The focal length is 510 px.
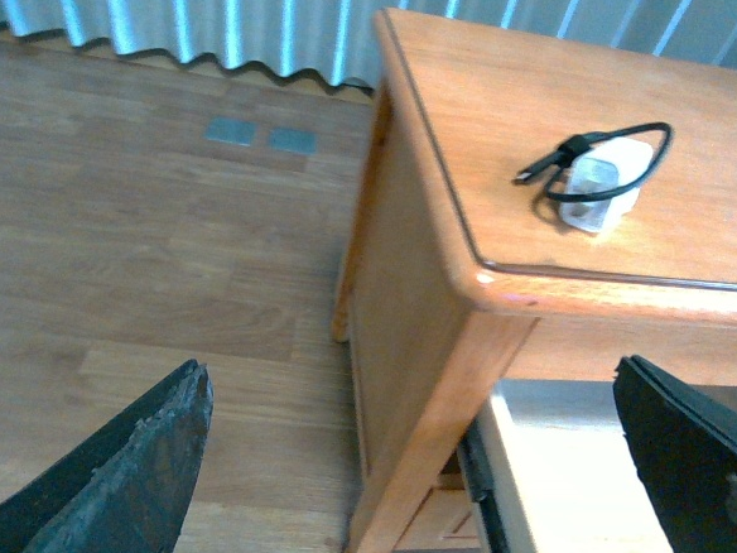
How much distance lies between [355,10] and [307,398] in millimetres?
1347

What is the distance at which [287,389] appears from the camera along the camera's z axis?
794 millimetres

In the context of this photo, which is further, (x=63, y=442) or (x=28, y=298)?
(x=28, y=298)

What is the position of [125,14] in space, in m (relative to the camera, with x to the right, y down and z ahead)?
(-0.774, -0.834, 1.583)

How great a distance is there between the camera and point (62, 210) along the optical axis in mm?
1034

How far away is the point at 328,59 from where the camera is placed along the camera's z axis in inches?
68.67

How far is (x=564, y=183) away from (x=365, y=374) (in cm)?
37.3

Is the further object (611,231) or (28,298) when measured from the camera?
(28,298)

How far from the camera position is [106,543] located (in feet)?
0.21

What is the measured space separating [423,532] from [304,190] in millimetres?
918

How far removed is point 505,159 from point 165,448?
0.950 ft

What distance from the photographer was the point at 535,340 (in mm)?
286

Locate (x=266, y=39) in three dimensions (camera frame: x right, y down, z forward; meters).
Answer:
(-0.342, -0.797, 1.688)

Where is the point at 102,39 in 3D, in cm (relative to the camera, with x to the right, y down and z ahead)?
(-89.5, -79.7, 167.2)

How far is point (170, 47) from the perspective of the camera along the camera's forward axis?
5.453 feet

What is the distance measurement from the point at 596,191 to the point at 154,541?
24.5 cm

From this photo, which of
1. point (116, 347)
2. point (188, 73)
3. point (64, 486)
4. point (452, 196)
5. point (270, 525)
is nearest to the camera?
point (64, 486)

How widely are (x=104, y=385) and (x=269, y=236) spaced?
46.2cm

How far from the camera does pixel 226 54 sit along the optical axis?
66.19 inches

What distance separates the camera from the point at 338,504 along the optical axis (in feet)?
2.19

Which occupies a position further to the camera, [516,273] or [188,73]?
[188,73]

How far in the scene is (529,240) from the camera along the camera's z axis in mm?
257

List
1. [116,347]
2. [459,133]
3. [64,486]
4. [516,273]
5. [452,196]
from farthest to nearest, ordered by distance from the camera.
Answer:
[116,347] → [459,133] → [452,196] → [516,273] → [64,486]
